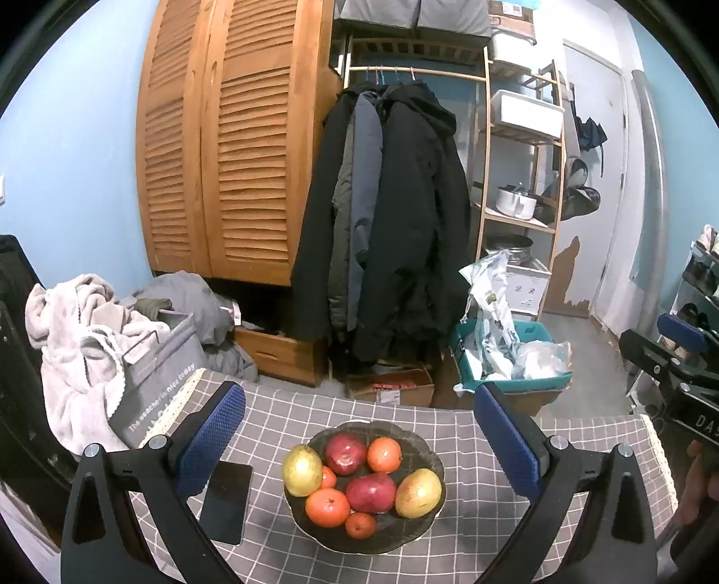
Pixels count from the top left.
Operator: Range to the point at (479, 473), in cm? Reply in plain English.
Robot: I'd say 36.9 centimeters.
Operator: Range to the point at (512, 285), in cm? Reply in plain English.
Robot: I'd say 81.7 centimeters.
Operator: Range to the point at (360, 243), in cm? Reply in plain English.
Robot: I'd say 64.6 centimeters.
